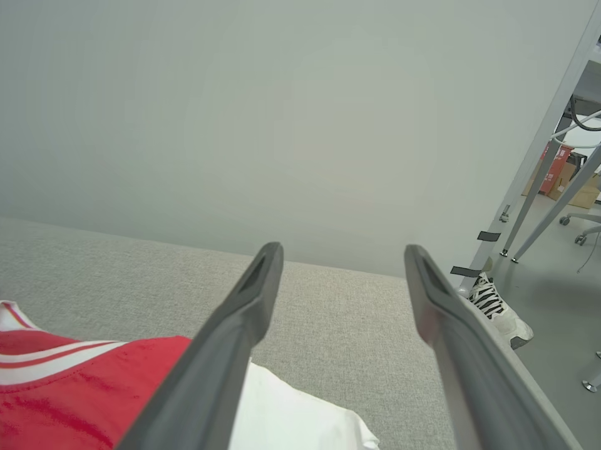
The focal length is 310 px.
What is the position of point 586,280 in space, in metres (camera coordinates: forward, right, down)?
(1.347, 1.407, 0.278)

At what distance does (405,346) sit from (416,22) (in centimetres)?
45.5

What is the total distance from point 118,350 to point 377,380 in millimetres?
205

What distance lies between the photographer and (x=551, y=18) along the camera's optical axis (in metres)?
0.408

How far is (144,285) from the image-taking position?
1.083ft

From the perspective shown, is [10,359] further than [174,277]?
No

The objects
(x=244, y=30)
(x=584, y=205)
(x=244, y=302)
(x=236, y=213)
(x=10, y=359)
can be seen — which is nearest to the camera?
(x=244, y=302)

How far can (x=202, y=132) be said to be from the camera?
0.551 m

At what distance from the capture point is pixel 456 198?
0.556 m

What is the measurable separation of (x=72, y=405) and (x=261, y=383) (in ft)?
0.384

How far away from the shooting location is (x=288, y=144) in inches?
21.39

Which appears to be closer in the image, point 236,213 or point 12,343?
point 12,343

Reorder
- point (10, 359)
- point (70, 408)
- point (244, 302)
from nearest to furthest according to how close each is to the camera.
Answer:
point (244, 302) < point (70, 408) < point (10, 359)

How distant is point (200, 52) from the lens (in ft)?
1.617

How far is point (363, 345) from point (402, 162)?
1.157 ft

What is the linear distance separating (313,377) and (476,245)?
49.8 centimetres

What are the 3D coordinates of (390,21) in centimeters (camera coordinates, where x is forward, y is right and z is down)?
(44.1, 13.5, -30.5)

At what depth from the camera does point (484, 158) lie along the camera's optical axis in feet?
1.695

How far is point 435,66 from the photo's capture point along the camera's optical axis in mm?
461

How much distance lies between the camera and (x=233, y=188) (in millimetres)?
591

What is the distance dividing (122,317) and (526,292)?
1.441m

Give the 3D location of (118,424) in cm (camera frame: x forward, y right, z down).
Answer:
(18.1, -10.3, 11.4)
